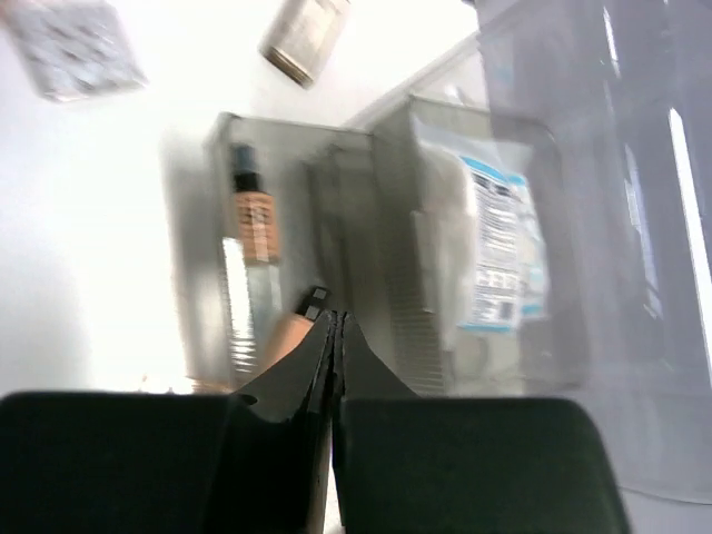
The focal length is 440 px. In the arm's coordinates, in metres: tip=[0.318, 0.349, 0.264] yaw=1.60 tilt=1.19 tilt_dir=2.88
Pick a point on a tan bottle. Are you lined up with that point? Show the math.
Tan bottle: pixel (253, 203)
Going straight down, the gripper lands at: (169, 344)
Gap right in the image: about 0.029 m
Gap up in the image: about 0.099 m
Image right, in the arm's axes = (cos(yaw), sin(yaw)) = (cos(1.60), sin(1.60)) = (-0.029, 1.000)
Image up, in the arm's axes = (-sin(yaw), cos(yaw)) = (-1.000, -0.029)
Move = gap right * image right + gap up * image up = 0.029 * (-0.029, 1.000) + 0.099 * (-1.000, -0.029) = (-0.100, 0.026) m
New position = tip + move = (0.318, 0.349) + (-0.100, 0.026) = (0.218, 0.375) m
Length of the move = sqrt((-0.100)^2 + 0.026^2) = 0.103 m
Lined up (within 0.02 m)? 0.103 >= 0.02, so no
